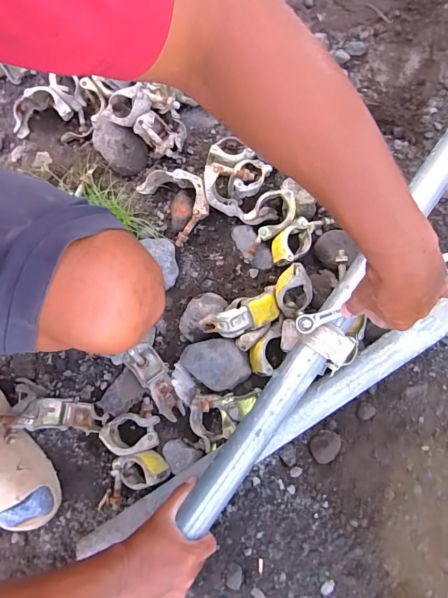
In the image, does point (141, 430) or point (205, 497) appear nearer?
point (205, 497)

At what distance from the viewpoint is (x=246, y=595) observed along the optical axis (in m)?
0.522

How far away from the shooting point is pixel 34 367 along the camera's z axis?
62.8cm

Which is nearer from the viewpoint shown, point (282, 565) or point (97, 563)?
point (97, 563)

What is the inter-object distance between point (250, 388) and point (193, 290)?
7.46 inches

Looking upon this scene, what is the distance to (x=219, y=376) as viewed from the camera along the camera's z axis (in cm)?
58.0

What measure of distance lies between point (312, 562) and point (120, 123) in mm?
745

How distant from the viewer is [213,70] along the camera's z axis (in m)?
0.224

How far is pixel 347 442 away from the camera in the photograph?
22.11 inches

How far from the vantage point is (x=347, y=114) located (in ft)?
0.825

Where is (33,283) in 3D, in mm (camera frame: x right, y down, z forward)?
(-152, -13, 296)

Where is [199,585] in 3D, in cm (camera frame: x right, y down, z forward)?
(-3.5, 40.7, 52.4)

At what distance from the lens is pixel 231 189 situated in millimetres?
653

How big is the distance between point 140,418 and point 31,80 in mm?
720

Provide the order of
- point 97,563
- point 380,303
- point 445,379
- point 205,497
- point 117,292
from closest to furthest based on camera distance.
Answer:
point 117,292 < point 380,303 < point 97,563 < point 205,497 < point 445,379

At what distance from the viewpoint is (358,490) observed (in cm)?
53.6

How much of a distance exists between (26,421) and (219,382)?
28.9 centimetres

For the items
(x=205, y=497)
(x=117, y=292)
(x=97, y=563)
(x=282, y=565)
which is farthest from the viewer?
(x=282, y=565)

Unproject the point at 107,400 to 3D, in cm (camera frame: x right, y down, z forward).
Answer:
(-19.3, 16.8, 61.0)

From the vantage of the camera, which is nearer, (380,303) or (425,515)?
(380,303)

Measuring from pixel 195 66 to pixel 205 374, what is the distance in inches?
17.35

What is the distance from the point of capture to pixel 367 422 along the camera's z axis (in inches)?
22.68

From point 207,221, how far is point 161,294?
1.033ft
